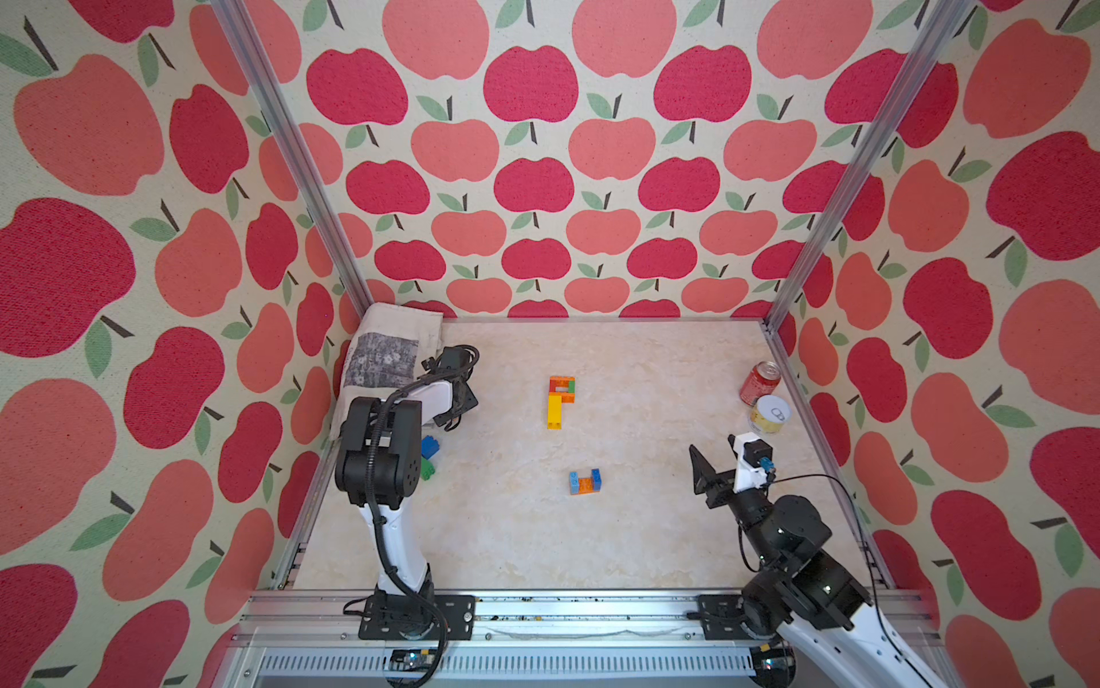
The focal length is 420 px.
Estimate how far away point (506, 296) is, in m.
1.23
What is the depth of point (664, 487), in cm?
91.7
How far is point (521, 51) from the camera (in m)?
0.80
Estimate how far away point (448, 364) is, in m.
0.85
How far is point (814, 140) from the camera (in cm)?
89.1
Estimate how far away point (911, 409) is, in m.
0.79
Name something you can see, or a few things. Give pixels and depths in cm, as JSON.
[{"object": "aluminium base rail", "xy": [518, 640], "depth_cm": 73.5}, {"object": "red soda can", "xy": [763, 379], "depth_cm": 96.5}, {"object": "yellow tin can", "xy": [768, 414], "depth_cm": 96.2}]
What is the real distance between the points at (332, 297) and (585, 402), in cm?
70.4
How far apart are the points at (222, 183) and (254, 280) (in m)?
0.17
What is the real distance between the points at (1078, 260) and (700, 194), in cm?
62.3
